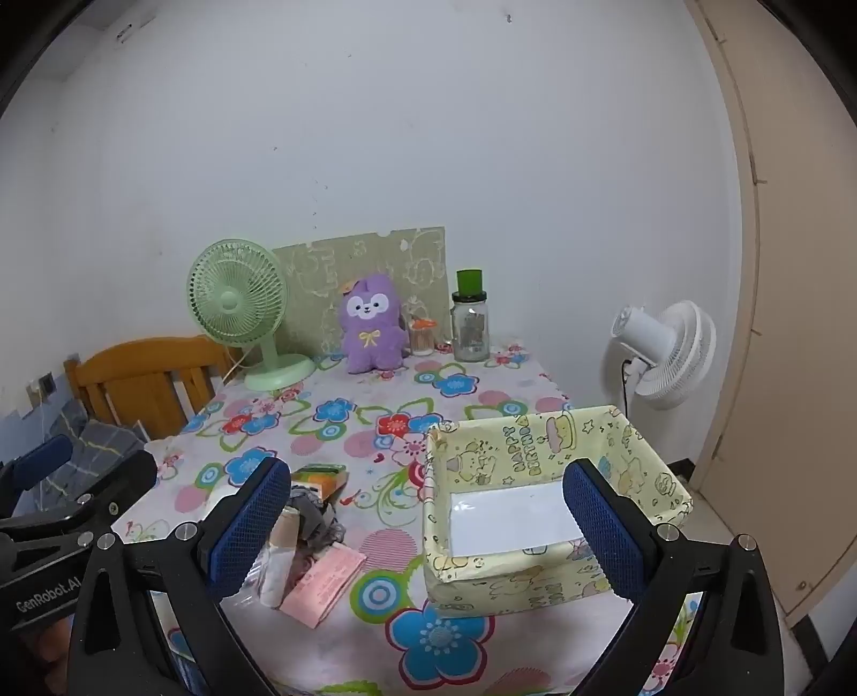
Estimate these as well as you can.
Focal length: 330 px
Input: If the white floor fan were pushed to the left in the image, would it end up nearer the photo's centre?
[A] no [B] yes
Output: [B] yes
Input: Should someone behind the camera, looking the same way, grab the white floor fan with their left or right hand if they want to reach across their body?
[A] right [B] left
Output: [B] left
